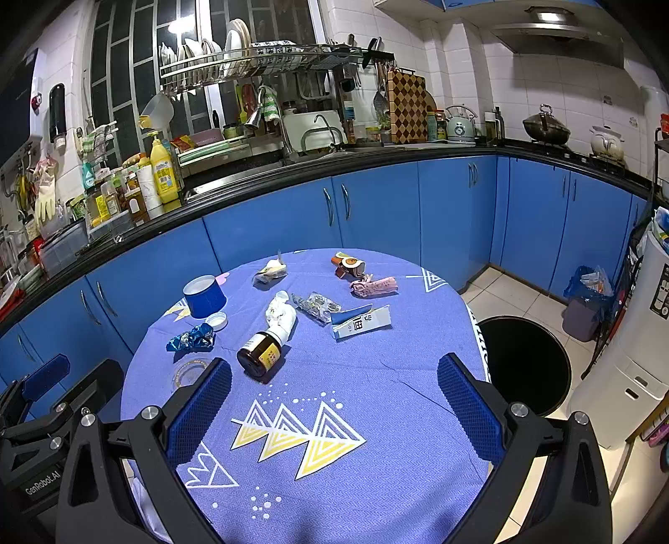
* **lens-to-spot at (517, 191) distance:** 1.077 m
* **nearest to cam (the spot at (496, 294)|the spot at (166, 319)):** the spot at (166, 319)
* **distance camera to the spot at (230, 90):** 0.881 m
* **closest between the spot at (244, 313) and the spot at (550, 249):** the spot at (244, 313)
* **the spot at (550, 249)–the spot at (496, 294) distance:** 0.423 m
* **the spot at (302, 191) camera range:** 0.664 m
